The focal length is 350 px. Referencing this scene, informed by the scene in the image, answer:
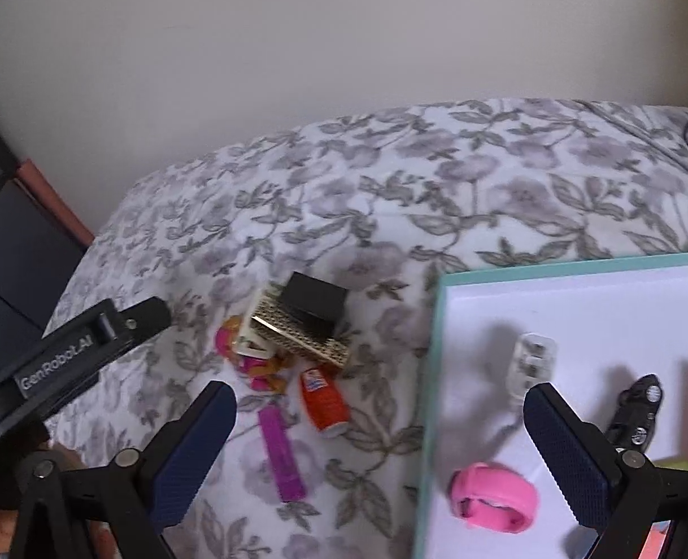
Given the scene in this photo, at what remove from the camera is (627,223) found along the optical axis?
22.8 cm

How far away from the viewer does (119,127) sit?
2.349ft

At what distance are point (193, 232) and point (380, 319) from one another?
1.152 ft

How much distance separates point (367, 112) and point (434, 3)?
206 mm

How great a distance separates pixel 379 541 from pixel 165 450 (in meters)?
0.181

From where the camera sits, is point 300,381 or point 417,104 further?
point 417,104

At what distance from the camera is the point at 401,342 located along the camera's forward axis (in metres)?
0.261

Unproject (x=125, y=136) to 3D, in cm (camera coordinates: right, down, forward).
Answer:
(-59.5, -37.8, 73.9)

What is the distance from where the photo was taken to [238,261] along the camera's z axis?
1.308ft

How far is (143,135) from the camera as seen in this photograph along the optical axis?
0.717 metres

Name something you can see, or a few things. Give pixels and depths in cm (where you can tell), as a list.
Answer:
- black toy car (636, 409): 13.5 cm
- teal-rimmed white tray (442, 336): 22.9 cm
- pink wristband (495, 497): 12.9 cm
- clear clip (532, 358)

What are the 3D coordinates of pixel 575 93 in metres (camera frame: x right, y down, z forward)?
(0.319, -0.268, 0.359)

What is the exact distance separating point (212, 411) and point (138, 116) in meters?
0.855

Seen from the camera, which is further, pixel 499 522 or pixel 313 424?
pixel 313 424

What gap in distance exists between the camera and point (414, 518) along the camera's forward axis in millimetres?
182

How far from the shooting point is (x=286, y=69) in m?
0.490

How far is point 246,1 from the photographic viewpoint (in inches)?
15.90

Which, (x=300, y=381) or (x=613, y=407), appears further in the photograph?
(x=300, y=381)
